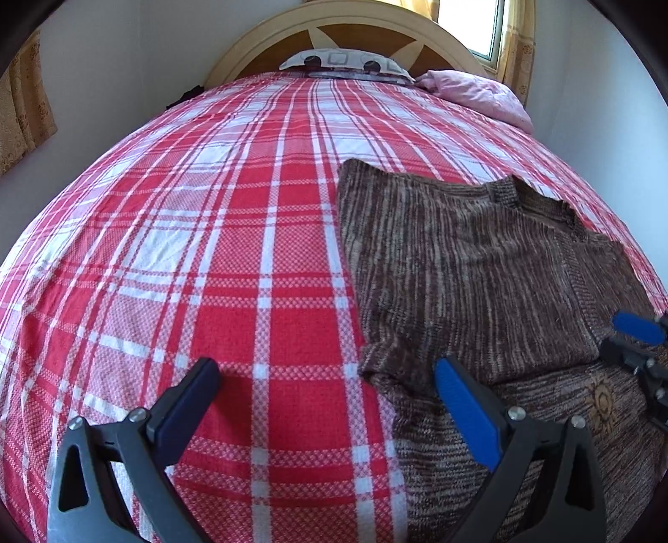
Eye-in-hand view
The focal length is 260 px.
(1) If you stretched a string from the surface at x=337, y=476 straight to the pink blanket seen at x=477, y=90, how long would it be?
[A] 5.802 metres
[B] 1.401 metres
[C] 2.851 metres
[D] 11.807 metres
Solution: [B] 1.401 metres
(2) Which sits further from the lens, the brown streaked knit garment seen at x=480, y=268 or the pink blanket seen at x=477, y=90?
[A] the brown streaked knit garment
[B] the pink blanket
Solution: [B] the pink blanket
(3) how far past the surface at x=256, y=473 is the surface at x=279, y=82, depth-wise
[A] 0.415 metres
[B] 0.730 metres
[C] 0.236 metres
[D] 0.135 metres
Solution: [B] 0.730 metres
(4) Now find how far the surface at x=438, y=393 is from the brown streaked knit garment seen at x=480, y=268.
[A] 0.094 metres
[B] 0.376 metres
[C] 0.188 metres
[D] 0.754 metres
Solution: [A] 0.094 metres
(5) The surface at x=445, y=184 or the surface at x=337, y=476, farther from camera?
[A] the surface at x=445, y=184
[B] the surface at x=337, y=476
Solution: [A] the surface at x=445, y=184
(6) Please estimate how far the surface at x=256, y=473 lies from the surface at x=251, y=457.
Solution: 0.007 metres.
